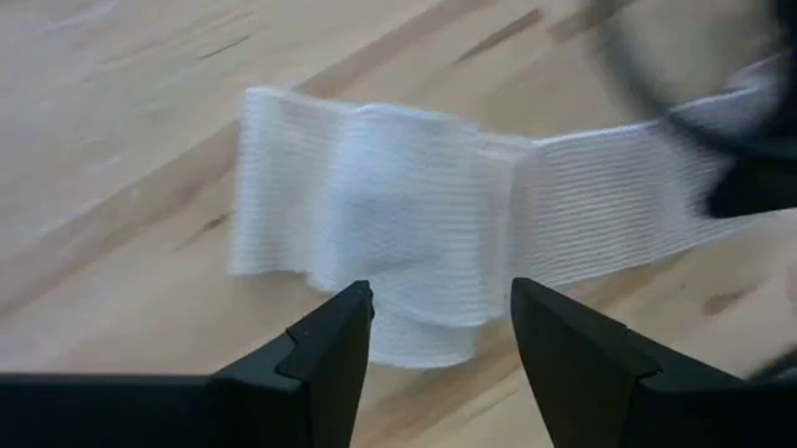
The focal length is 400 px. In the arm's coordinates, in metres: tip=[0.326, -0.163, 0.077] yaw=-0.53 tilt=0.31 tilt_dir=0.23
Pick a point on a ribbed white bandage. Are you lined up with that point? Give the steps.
Ribbed white bandage: pixel (419, 204)
Going straight down, the gripper lands at: (390, 251)
Error right in the image ≈ 0.012 m
Error up in the image ≈ 0.020 m
Image right, in the arm's axes = (cos(yaw), sin(yaw)) = (cos(-0.53), sin(-0.53)) = (0.863, -0.506)
Image up, in the arm's axes = (-sin(yaw), cos(yaw)) = (0.506, 0.863)
Move = error right × image right + error up × image up = 0.012 × (0.863, -0.506) + 0.020 × (0.506, 0.863) = (0.020, 0.011) m
Goal = tip + move = (0.326, -0.163) + (0.020, 0.011) = (0.346, -0.152) m
Length of the move = √(0.020² + 0.011²) = 0.023 m
Lined up (within 0.02 m)? 0.023 ≥ 0.02, so no
